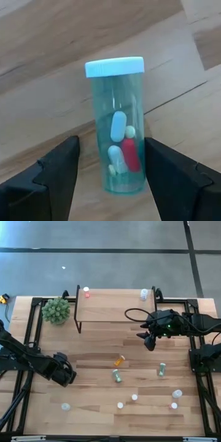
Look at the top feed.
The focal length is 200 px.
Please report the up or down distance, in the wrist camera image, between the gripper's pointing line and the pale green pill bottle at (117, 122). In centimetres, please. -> 1.5 up
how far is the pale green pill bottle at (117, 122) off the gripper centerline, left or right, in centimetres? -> 0.1 to the right
